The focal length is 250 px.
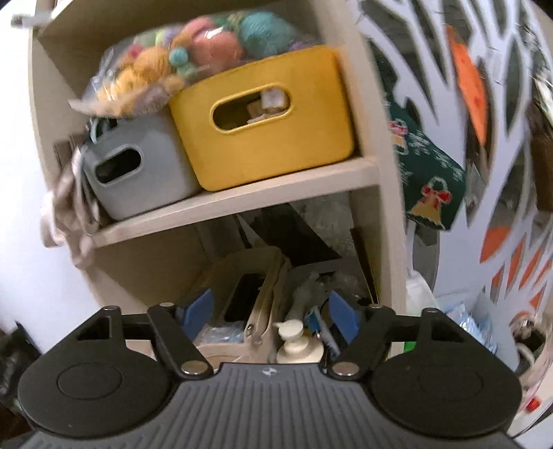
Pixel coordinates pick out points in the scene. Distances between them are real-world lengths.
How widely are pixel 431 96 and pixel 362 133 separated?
362mm

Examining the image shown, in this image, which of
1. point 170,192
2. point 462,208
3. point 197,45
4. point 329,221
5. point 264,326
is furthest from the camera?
point 329,221

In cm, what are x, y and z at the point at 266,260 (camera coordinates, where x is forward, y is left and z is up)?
(59.6, 0.9, -6.8)

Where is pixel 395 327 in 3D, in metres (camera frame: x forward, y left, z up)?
(0.076, -0.043, -0.033)

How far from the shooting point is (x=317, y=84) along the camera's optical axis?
0.705 feet

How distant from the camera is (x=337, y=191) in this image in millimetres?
211

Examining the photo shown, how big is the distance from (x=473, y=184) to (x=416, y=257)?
0.750 feet

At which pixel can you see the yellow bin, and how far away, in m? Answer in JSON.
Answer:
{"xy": [269, 144], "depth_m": 0.244}

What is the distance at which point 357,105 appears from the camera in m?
0.20

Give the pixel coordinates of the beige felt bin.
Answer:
(241,293)

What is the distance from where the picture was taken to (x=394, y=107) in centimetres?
38.8

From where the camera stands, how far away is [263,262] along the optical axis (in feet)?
1.97

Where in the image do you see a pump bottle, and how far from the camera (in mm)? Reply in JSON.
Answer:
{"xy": [297, 340], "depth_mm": 371}

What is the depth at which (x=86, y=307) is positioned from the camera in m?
0.35

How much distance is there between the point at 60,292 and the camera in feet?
1.20

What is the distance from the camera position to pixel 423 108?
41.7 centimetres

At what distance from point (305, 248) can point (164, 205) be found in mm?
529

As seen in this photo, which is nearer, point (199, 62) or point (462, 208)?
point (199, 62)

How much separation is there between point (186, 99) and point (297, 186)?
0.490ft
